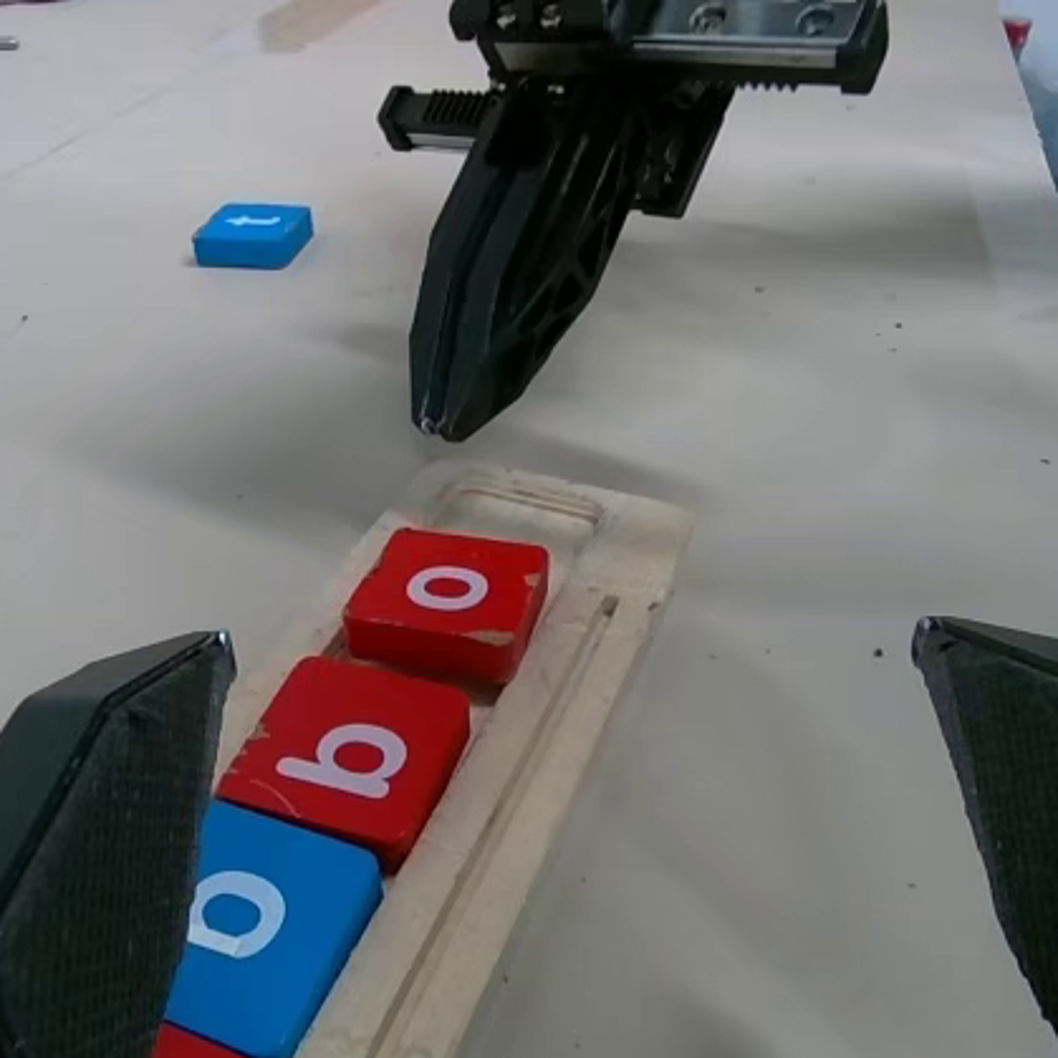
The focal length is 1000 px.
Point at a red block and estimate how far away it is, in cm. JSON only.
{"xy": [450, 604], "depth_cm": 17.2}
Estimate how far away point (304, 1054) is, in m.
0.124
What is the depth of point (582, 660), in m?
0.177
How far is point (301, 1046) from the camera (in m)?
0.124
